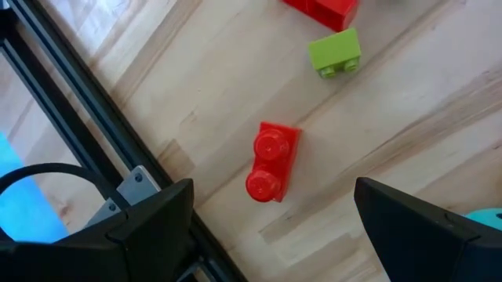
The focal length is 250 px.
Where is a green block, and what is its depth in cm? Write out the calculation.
Location: (336, 53)
Edges: (310, 61), (359, 47)
Apparent size = sqrt((359 - 310)^2 + (61 - 47)^2) = 51 px
Real size ≈ 3.2 cm
Depth = focal length * real size / apparent size = 250 * 3.2 / 51 = 15.7 cm
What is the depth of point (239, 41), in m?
0.226
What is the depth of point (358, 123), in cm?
20.2
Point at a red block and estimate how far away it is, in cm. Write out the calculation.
Location: (273, 160)
Edges: (261, 201), (280, 124)
Apparent size = sqrt((280 - 261)^2 + (201 - 124)^2) = 79 px
Real size ≈ 6.3 cm
Depth = focal length * real size / apparent size = 250 * 6.3 / 79 = 19.9 cm
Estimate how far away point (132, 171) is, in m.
0.254
